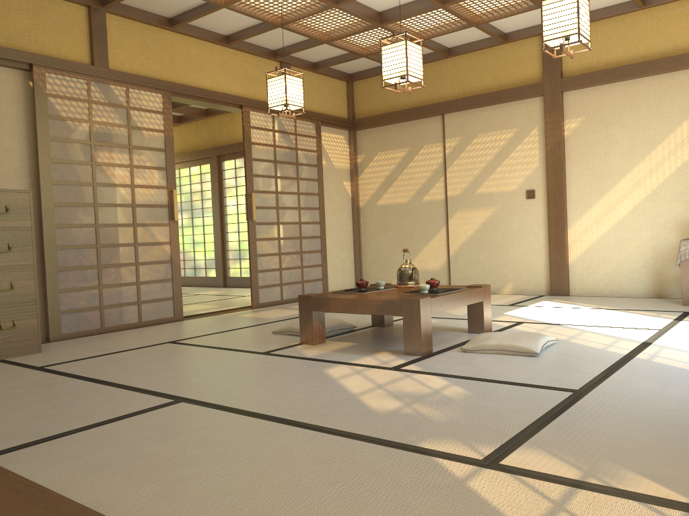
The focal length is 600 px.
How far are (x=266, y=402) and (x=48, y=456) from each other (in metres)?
0.93

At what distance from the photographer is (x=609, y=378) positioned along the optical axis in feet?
9.48

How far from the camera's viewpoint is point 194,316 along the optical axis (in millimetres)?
6283

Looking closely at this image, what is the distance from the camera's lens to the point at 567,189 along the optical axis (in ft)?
21.4

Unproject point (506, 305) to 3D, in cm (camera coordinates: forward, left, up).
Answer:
(591, -161, -47)

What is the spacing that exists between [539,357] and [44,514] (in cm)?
276

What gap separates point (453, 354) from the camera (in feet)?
11.9

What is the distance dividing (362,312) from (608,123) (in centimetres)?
395

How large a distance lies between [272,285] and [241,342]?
2492 millimetres

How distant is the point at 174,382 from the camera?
10.6 ft

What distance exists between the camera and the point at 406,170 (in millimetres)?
7815

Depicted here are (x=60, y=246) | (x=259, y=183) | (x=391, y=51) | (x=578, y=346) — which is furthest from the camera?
(x=259, y=183)

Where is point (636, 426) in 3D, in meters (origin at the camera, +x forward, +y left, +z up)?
(2.19, -1.07, -0.62)

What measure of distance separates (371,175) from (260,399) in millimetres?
5720

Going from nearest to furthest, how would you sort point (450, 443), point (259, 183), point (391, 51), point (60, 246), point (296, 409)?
point (450, 443), point (296, 409), point (391, 51), point (60, 246), point (259, 183)

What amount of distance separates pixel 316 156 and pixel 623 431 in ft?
19.4

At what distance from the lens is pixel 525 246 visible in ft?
22.5

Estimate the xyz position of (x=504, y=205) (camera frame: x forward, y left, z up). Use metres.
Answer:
(6.99, -1.87, 0.62)

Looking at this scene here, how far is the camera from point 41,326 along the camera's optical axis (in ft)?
16.2

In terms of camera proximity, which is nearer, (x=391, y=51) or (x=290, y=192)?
(x=391, y=51)

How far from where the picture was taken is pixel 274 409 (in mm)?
2618

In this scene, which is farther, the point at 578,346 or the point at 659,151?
the point at 659,151

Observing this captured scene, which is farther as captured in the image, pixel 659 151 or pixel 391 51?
pixel 659 151
